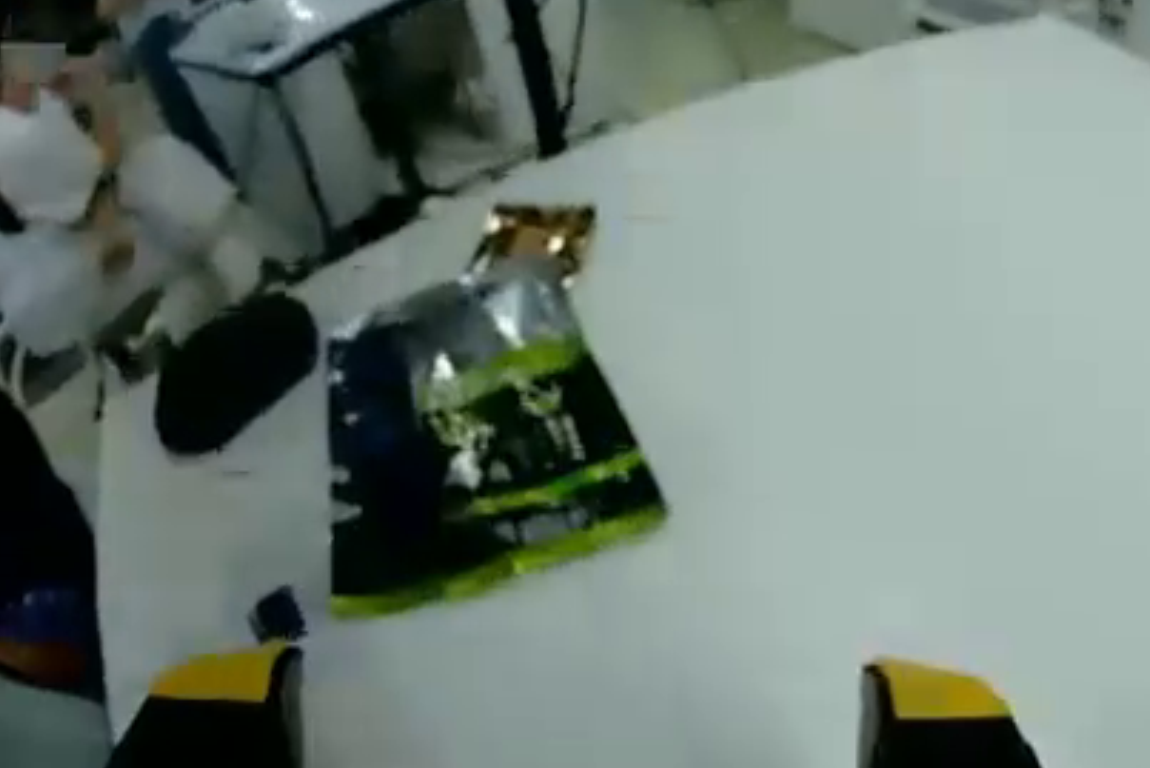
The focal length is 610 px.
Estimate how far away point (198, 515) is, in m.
0.224
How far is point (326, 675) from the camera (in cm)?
17.2
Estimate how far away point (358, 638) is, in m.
0.180
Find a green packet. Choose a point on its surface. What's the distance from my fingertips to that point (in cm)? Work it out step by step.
Where the fingertips would meet: at (625, 633), depth ~ 12.8 cm
Green packet: at (489, 458), depth ~ 21.6 cm
Ahead = object depth - fingertip depth = 21.6 - 12.8 = 8.8 cm
Right of the fingertips ~ -4.2 cm
Down from the fingertips ~ -3.0 cm
Straight-line distance = sqrt(ahead**2 + right**2 + down**2) = sqrt(8.8**2 + (-4.2)**2 + (-3.0)**2) = 10.2 cm
